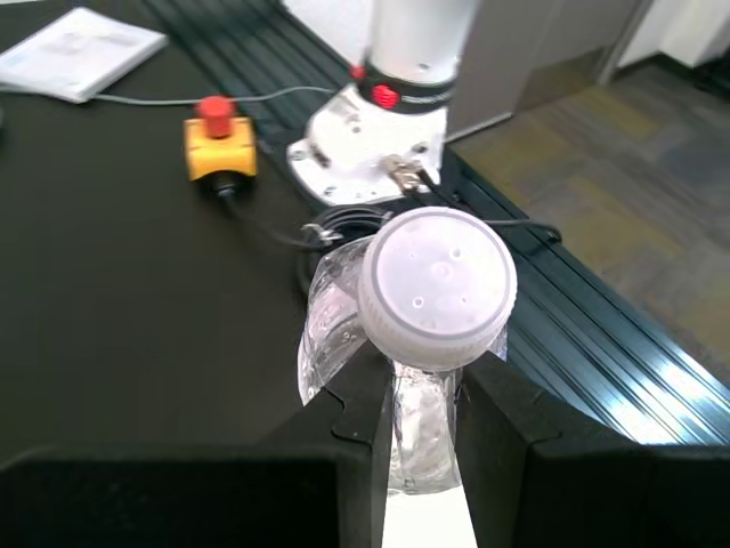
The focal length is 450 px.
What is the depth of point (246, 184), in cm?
55.6
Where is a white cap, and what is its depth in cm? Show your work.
Location: (437, 291)
Edges: (415, 365), (459, 212)
Size in pixels = sqrt((459 - 415)**2 + (365 - 212)**2) = 159 px
Real size ~ 3.0 cm
Distance from the camera = focal length * real size / size in pixels = 450 * 3.0 / 159 = 8.5 cm
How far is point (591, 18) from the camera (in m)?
2.188
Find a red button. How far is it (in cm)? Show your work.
Location: (217, 111)
Edges: (215, 96), (215, 137)
Size in pixels = 137 - 96 = 41 px
Real size ~ 4.6 cm
Distance from the camera = focal length * real size / size in pixels = 450 * 4.6 / 41 = 50.5 cm
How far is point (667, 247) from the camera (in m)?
1.866
